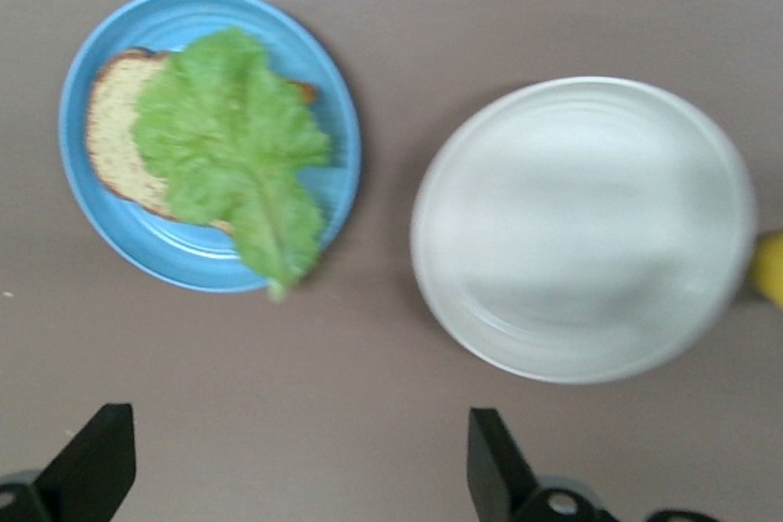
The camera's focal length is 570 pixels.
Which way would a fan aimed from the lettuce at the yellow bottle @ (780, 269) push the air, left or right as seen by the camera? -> right
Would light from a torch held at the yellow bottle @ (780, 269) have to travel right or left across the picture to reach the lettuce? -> left
